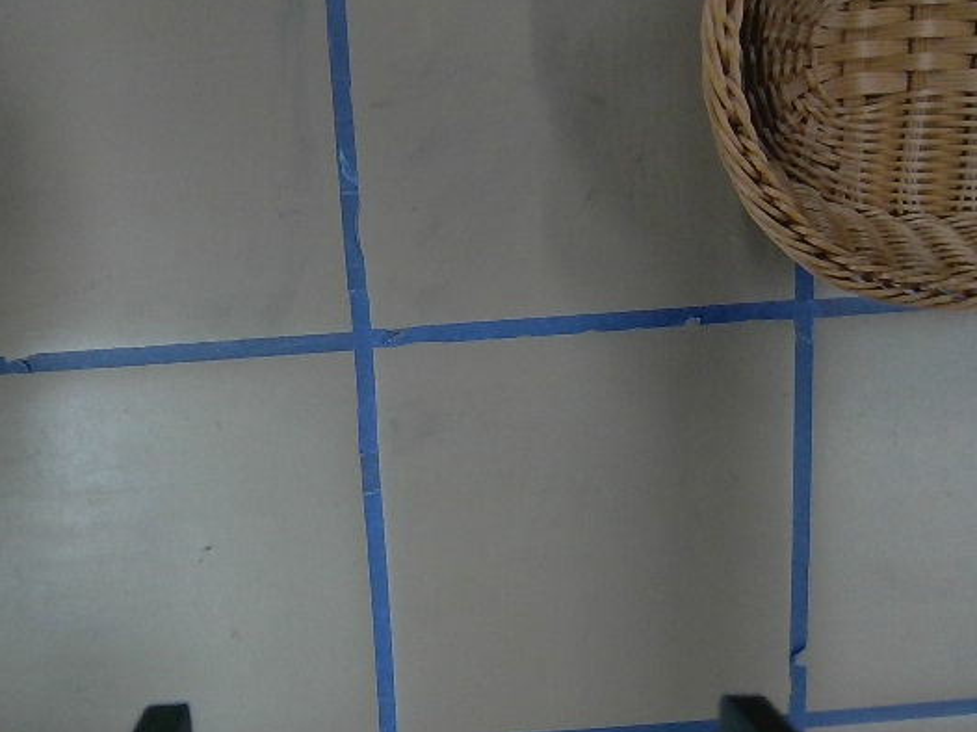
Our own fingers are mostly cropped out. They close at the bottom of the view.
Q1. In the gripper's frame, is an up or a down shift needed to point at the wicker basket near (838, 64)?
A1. up

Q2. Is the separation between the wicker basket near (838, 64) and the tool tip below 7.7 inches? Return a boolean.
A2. false

